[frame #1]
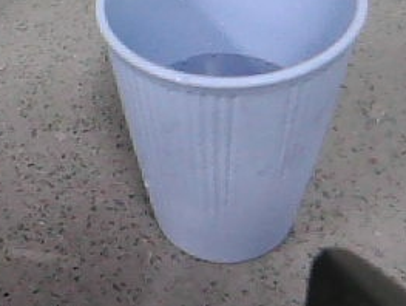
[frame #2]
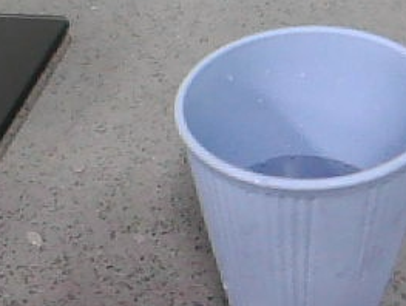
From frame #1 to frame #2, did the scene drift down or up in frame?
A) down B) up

A

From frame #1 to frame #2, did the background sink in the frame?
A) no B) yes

B

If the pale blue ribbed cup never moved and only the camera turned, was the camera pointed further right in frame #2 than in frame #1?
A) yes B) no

B

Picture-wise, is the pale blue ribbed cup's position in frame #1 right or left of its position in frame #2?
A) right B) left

B

